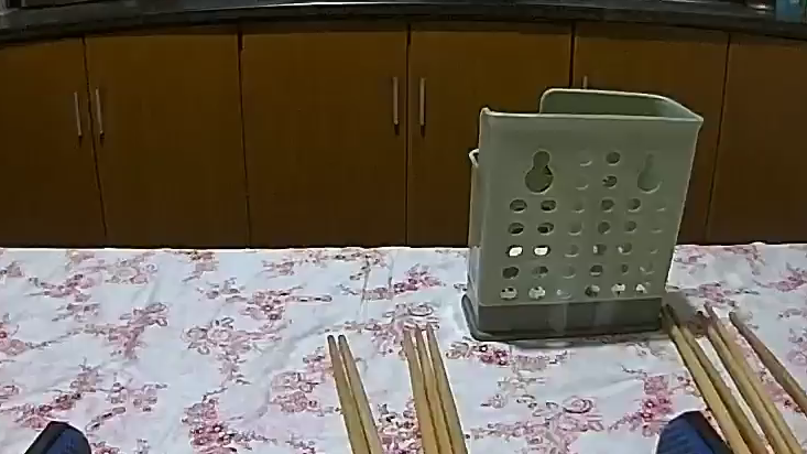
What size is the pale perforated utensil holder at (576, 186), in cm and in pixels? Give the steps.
True size ≈ 15.8 cm
Opposite edges: (577, 335), (589, 91)
Size in pixels = √((589 − 577)² + (335 − 91)²) = 244 px
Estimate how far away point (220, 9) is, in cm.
145.7
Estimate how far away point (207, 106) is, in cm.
153.6
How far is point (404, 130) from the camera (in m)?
1.56
